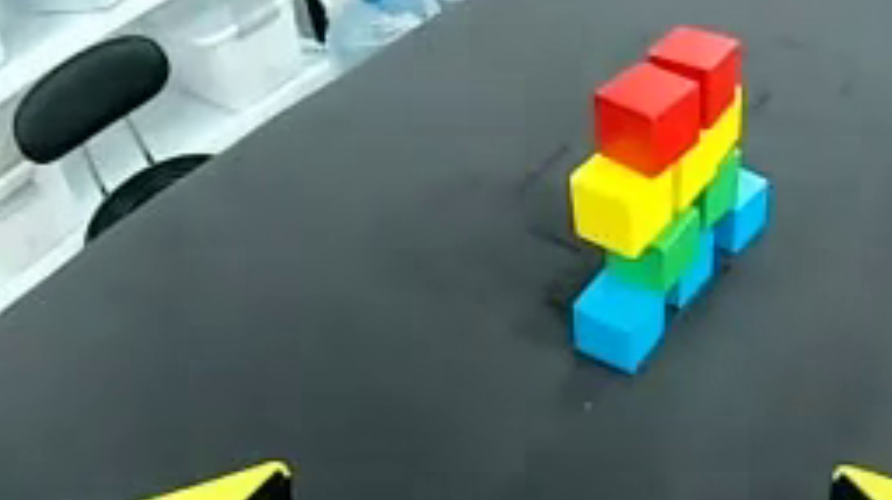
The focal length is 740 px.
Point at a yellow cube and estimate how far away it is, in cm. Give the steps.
Position in the image: (620, 208)
Endpoints: (570, 196), (669, 219)
Apparent size = √((669 - 570)² + (219 - 196)²) = 102 px
True size ≈ 4.1 cm
Distance from the camera = focal length · true size / apparent size = 740 · 4.1 / 102 = 29.7 cm
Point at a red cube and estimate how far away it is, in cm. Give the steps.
Position in the image: (645, 106)
Endpoints: (647, 64), (647, 173)
Apparent size = 173 - 64 = 109 px
True size ≈ 4.4 cm
Distance from the camera = focal length · true size / apparent size = 740 · 4.4 / 109 = 29.9 cm
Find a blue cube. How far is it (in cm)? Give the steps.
Position in the image: (613, 316)
Endpoints: (575, 302), (657, 340)
Apparent size = √((657 - 575)² + (340 - 302)²) = 90 px
True size ≈ 4.0 cm
Distance from the camera = focal length · true size / apparent size = 740 · 4.0 / 90 = 32.9 cm
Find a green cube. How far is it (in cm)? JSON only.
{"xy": [659, 263], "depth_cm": 30.6}
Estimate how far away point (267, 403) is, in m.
0.324
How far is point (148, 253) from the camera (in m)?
0.414
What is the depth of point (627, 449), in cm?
29.4
